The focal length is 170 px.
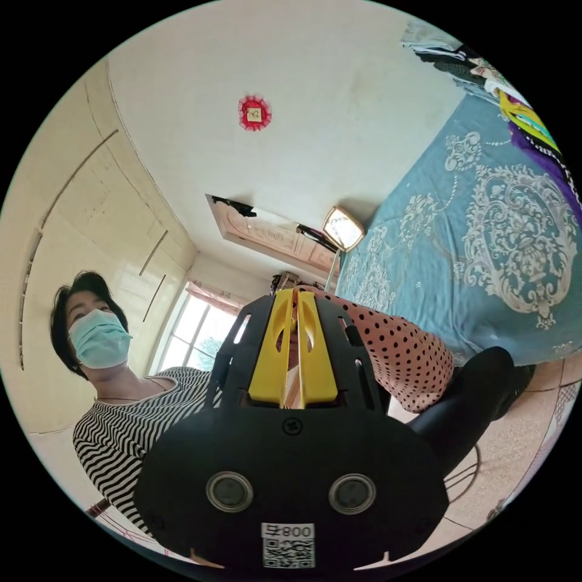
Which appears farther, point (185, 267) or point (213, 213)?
point (185, 267)

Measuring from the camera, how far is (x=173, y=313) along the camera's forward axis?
14.024 feet

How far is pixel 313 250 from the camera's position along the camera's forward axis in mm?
2803

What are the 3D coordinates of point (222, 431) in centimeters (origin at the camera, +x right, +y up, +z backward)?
(-2.3, -4.4, -4.1)

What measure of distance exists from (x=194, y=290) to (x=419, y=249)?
5105 mm

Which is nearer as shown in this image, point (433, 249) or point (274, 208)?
point (433, 249)

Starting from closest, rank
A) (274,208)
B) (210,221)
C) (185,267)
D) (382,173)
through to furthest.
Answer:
(382,173), (274,208), (210,221), (185,267)

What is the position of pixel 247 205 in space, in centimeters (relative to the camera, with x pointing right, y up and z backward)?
(-63.8, 126.2, -214.1)

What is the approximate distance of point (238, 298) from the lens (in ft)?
14.447

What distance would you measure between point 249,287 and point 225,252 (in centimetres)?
110.2

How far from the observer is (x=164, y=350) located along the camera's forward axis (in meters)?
4.267

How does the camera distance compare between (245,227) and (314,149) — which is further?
(245,227)

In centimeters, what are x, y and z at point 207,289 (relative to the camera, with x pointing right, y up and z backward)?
(-237.1, 18.3, -436.4)

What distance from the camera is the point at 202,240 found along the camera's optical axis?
3.879 m

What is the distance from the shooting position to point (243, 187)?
1.818 meters

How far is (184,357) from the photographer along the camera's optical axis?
430.2 cm

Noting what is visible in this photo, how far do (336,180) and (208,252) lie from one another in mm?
4215

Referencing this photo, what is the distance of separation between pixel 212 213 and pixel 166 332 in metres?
3.885

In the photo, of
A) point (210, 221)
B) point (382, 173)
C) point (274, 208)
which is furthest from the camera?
point (210, 221)

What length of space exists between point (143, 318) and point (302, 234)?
166.59 inches

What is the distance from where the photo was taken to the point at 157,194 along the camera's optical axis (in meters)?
2.262

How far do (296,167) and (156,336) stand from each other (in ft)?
17.687

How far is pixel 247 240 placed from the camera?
10.985ft
